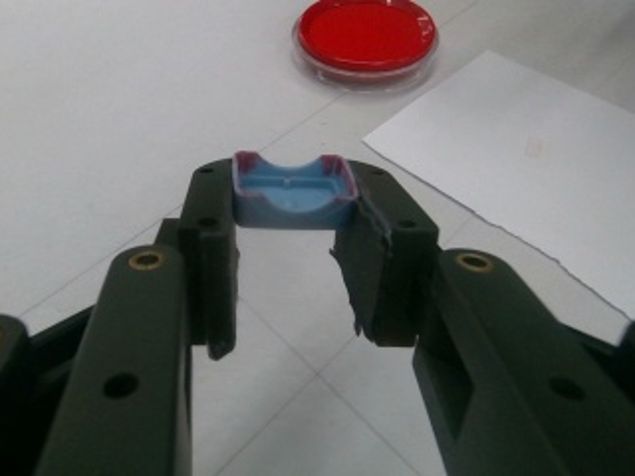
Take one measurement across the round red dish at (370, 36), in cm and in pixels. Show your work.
Actual span ≈ 7.3 cm
Edge pixels: (298, 39), (435, 39)
Span in pixels = 435 - 298 = 137 px
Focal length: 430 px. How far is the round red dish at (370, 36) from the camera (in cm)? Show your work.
Distance from the camera = focal length * actual span / span in pixels = 430 * 7.3 / 137 = 22.9 cm
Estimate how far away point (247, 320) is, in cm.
15.8
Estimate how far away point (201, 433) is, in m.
0.137
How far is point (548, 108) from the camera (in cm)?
21.5
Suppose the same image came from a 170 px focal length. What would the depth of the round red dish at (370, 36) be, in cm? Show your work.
Distance from the camera = focal length * actual span / span in pixels = 170 * 7.3 / 137 = 9.1 cm
